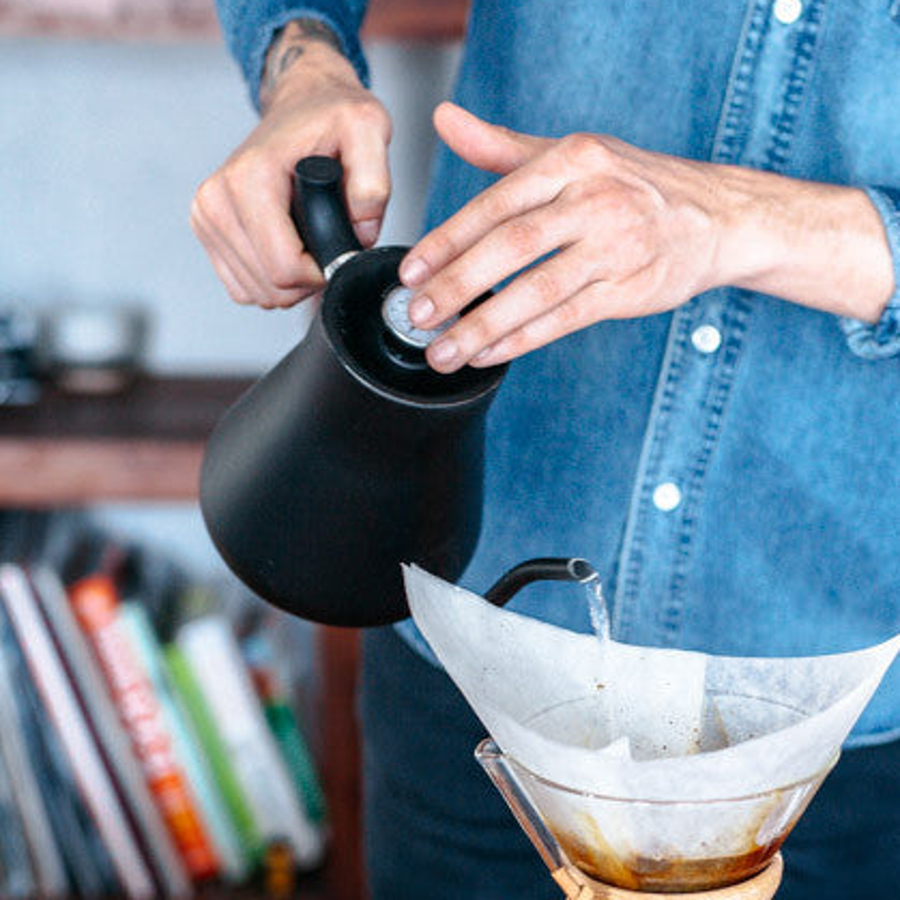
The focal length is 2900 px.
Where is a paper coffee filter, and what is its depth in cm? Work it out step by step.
Position in the image: (645, 703)
Edges: (439, 660), (843, 737)
Size in the image = sqrt((843 - 439)**2 + (737 - 660)**2) = 411 px
Real size ~ 16.3 cm
Depth = focal length * real size / size in the image = 2900 * 16.3 / 411 = 115.0 cm
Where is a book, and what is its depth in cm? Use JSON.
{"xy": [110, 737], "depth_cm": 216.4}
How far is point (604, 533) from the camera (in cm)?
154.9
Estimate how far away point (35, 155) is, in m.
2.293
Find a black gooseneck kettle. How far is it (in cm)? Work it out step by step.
Position in the image: (346, 441)
Edges: (338, 166), (338, 621)
Size in the image = 621 - 166 = 455 px
Real size ~ 18.6 cm
Depth = focal length * real size / size in the image = 2900 * 18.6 / 455 = 118.5 cm
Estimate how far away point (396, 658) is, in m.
1.616
